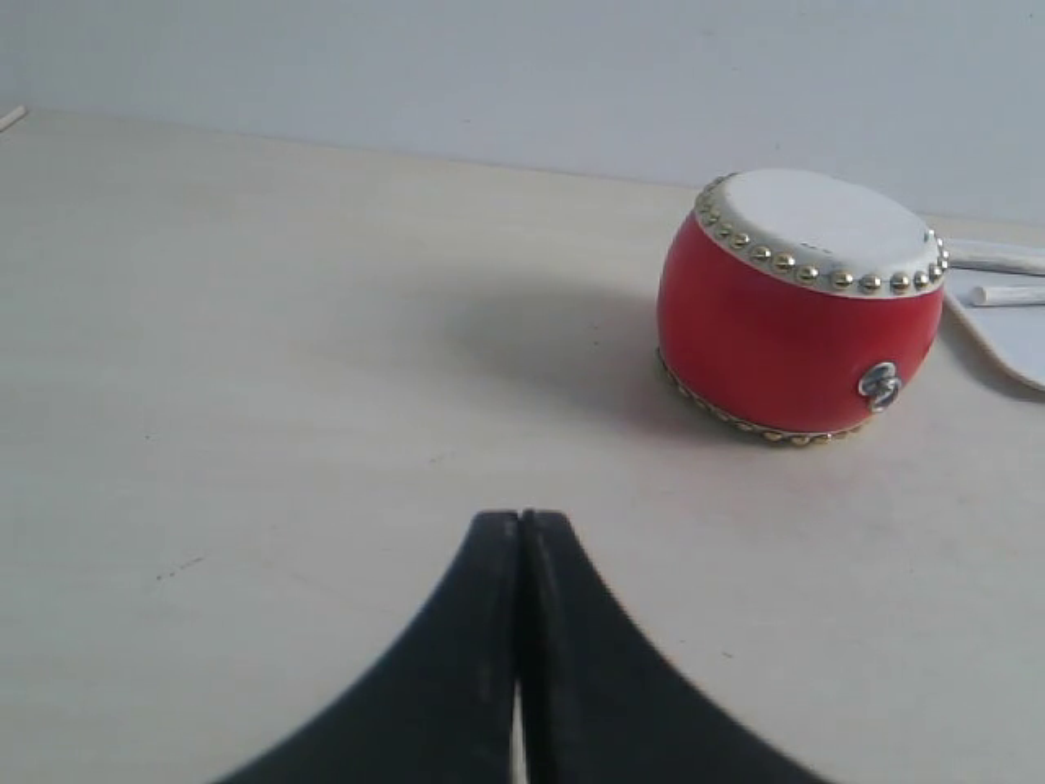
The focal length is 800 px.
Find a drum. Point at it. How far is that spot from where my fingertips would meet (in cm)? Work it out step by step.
Where the fingertips would meet: at (530, 569), depth ≈ 12.0 cm
Drum: at (800, 301), depth ≈ 35.4 cm
Forward = object depth − fingertip depth = 35.4 − 12.0 = 23.4 cm
Right of the fingertips ≈ 12.2 cm
Down from the fingertips ≈ -5.6 cm
Distance = √(forward² + right² + down²) = √(23.4² + 12.2² + (-5.6)²) = 27.0 cm
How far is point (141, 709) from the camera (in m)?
0.27
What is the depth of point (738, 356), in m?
0.38
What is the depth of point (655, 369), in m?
0.45
